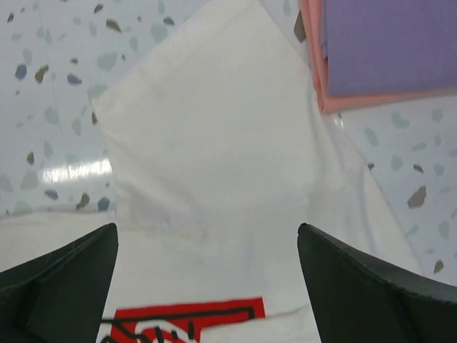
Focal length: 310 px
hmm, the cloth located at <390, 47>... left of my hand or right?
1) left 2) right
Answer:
2
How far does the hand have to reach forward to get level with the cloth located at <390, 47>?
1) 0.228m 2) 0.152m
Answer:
2
